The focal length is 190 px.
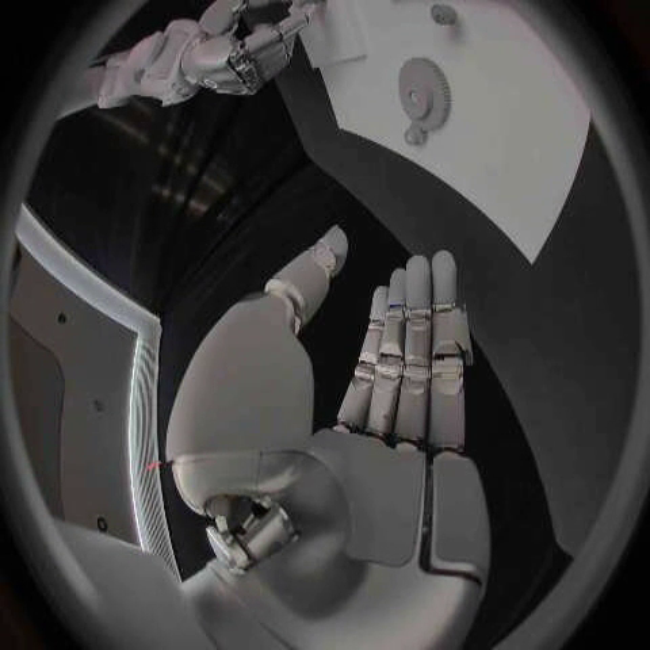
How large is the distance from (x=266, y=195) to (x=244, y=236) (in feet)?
1.292

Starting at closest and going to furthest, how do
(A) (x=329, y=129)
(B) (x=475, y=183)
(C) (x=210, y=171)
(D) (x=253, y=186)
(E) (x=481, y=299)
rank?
(B) (x=475, y=183) < (E) (x=481, y=299) < (A) (x=329, y=129) < (C) (x=210, y=171) < (D) (x=253, y=186)

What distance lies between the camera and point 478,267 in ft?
0.642

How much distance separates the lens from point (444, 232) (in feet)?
0.756

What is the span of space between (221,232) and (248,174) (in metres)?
0.563

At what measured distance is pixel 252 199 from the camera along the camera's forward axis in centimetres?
152.1

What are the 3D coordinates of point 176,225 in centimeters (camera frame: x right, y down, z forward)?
(-135.5, -71.6, 121.6)

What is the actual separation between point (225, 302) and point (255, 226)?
604 mm

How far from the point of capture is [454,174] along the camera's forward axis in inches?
5.82

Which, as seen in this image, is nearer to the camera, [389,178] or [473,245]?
[473,245]

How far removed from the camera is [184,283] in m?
1.599

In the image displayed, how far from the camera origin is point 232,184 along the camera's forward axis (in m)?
1.297

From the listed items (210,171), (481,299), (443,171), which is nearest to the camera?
(443,171)

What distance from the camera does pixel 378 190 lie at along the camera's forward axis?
353 millimetres

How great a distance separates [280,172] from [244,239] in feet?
2.003

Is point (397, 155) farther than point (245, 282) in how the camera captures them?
No

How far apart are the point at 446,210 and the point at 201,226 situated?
75.58 inches

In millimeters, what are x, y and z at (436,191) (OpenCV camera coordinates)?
(150, -147, 199)

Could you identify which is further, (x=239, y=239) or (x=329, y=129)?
(x=239, y=239)

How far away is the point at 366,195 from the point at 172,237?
1.782 m

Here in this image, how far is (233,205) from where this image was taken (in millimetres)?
1452

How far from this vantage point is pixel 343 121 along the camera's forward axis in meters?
0.282

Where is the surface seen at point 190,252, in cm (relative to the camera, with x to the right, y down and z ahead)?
(-140.5, -59.4, 150.5)
